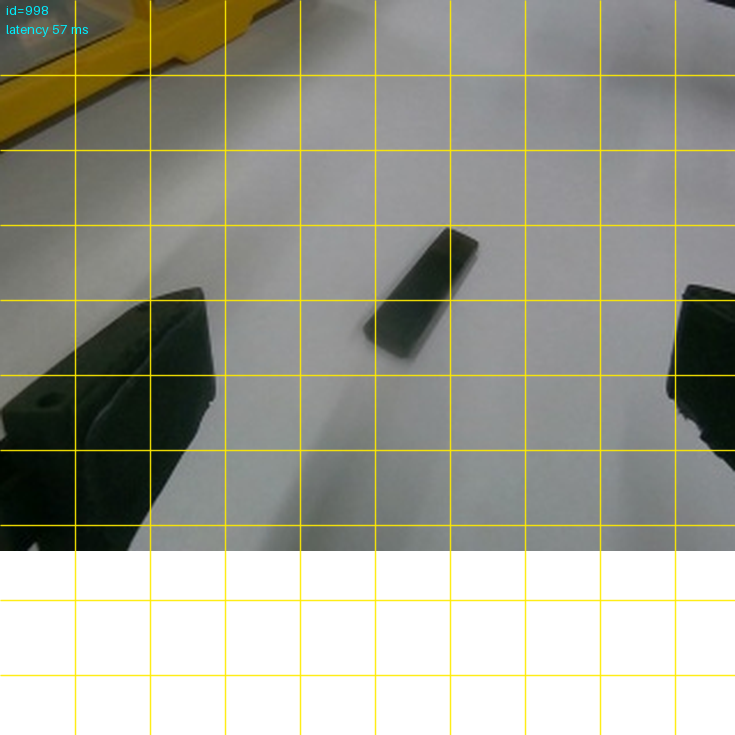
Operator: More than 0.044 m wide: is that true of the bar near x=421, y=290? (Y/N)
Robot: N
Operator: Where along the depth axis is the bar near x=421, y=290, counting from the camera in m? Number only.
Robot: 0.185
